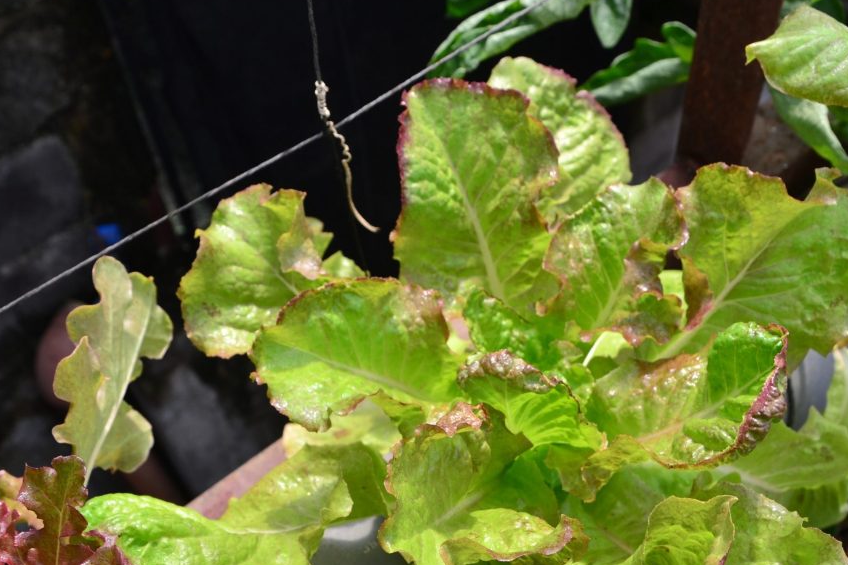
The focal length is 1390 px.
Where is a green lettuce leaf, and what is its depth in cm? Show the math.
Position in the image: (245, 531)
Opposite edges: (132, 562), (379, 492)
Size in the image = √((379 - 132)² + (562 - 492)²) = 257 px
Actual size ≈ 10.6 cm
Distance from the camera = focal length · actual size / size in the image = 1390 · 10.6 / 257 = 57.3 cm
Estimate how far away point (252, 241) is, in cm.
61.8
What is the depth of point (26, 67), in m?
1.059
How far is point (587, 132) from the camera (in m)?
0.655
